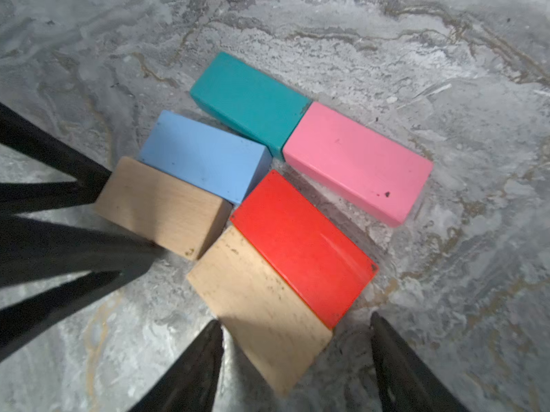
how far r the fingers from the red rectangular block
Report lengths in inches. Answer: I'd put it at 1.3 inches.
